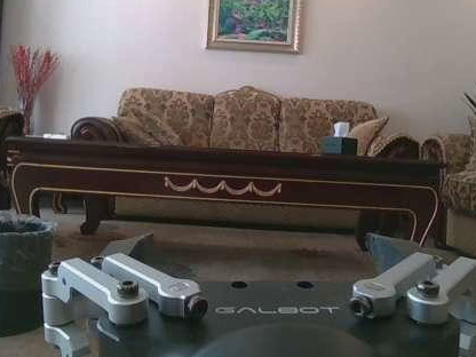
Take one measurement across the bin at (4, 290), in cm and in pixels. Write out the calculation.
Physical span ≈ 34.0 cm
Edges: (4, 211), (4, 335)
Span in pixels = 335 - 211 = 124 px
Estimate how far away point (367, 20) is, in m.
3.653
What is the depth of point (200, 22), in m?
3.677
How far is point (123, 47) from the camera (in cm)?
368.3
